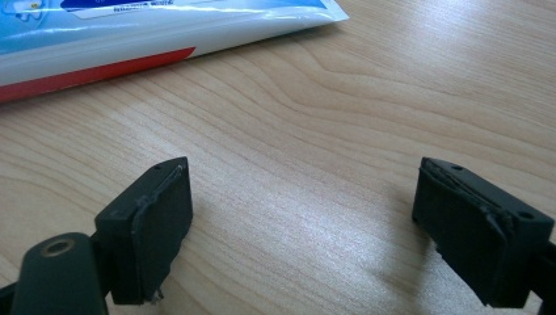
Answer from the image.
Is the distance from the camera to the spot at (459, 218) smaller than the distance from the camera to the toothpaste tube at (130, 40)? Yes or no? yes
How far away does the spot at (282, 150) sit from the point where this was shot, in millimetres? 117
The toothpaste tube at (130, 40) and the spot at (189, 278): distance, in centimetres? 9.8
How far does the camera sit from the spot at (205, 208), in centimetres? 10.5
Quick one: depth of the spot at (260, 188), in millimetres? 109
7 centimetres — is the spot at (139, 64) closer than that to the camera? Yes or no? no
